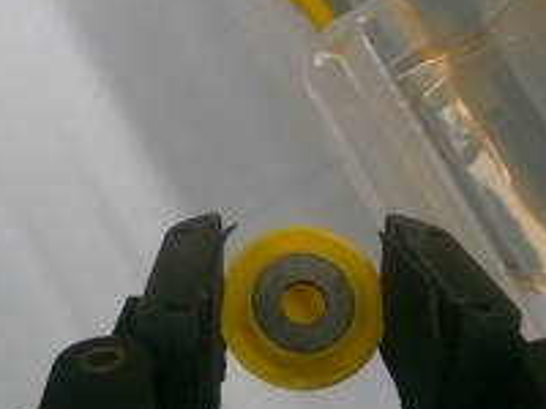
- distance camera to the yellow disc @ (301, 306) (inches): 3
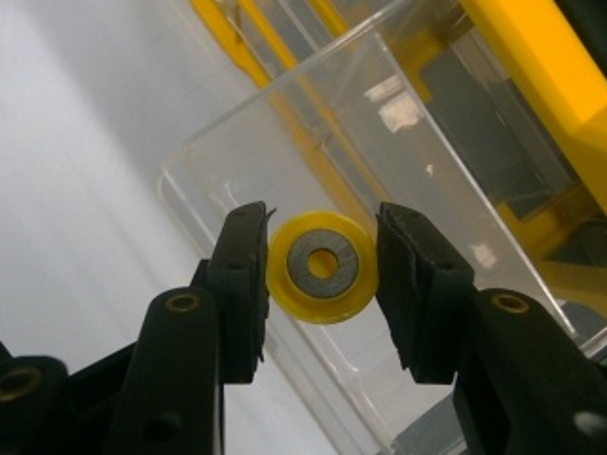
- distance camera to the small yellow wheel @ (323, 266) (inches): 3
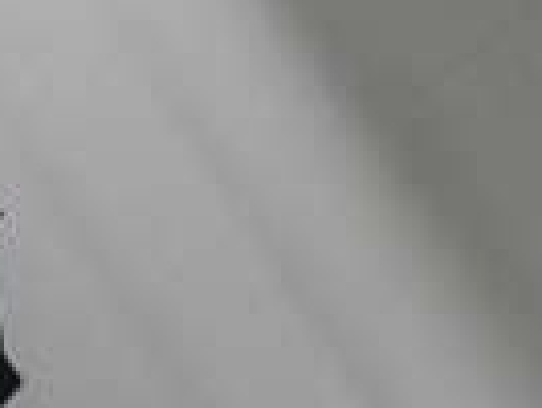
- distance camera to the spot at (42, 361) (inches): 12
